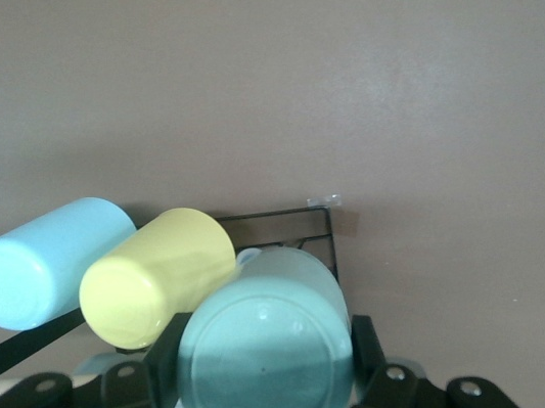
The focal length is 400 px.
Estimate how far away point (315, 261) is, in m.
0.183
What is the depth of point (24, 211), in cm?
40.2
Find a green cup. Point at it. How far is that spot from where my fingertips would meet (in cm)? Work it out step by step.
Where the fingertips would meet: at (275, 333), depth ~ 16.4 cm
Green cup: at (266, 352), depth ~ 12.1 cm
Forward = object depth - fingertip depth = 12.1 - 16.4 = -4.3 cm
Right of the fingertips ~ 0.0 cm
Down from the fingertips ~ -1.0 cm
Distance = sqrt(forward**2 + right**2 + down**2) = sqrt((-4.3)**2 + 0.0**2 + (-1.0)**2) = 4.4 cm
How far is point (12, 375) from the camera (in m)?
0.422
